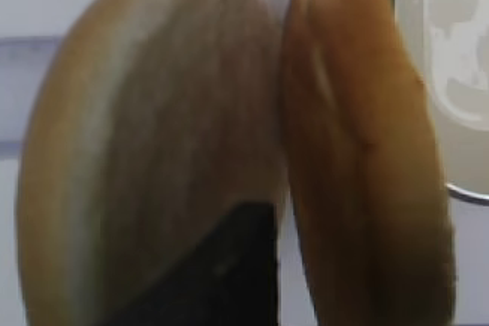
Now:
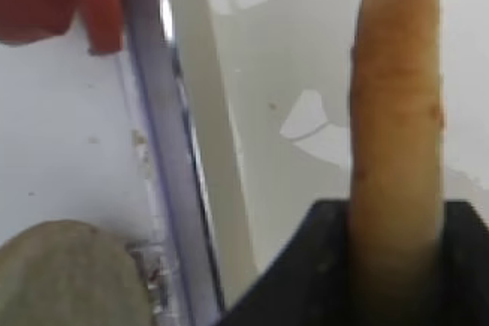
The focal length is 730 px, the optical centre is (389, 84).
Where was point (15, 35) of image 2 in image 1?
out of view
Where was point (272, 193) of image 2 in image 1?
out of view
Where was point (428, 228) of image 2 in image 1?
moved
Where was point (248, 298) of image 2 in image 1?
on the gripper
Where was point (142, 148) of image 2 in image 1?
out of view
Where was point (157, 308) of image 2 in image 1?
hidden
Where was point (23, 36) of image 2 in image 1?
out of view
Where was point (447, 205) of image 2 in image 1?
on the gripper
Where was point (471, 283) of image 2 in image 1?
on the gripper
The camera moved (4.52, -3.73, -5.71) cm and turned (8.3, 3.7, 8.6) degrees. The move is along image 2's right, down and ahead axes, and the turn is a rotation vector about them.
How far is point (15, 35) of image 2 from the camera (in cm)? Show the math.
In image 1: out of view, so can't triangulate
Estimated depth ≈ 19.3 cm
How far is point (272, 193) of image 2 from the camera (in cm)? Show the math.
In image 1: out of view, so can't triangulate
Estimated depth ≈ 25.9 cm
